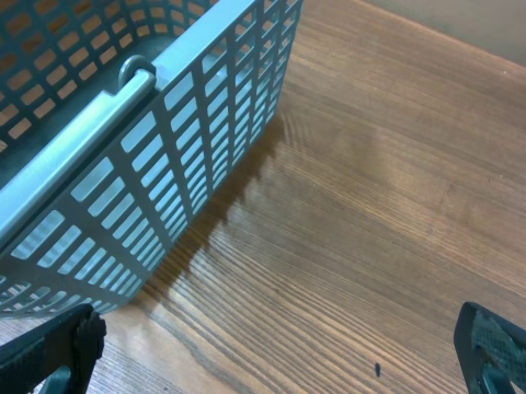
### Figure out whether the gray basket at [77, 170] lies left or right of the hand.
Left for the gray basket at [77, 170].

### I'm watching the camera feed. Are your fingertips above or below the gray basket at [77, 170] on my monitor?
The fingertips appear below the gray basket at [77, 170] in the photo.

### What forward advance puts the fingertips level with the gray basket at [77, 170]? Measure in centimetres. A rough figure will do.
I'd say 6 centimetres.

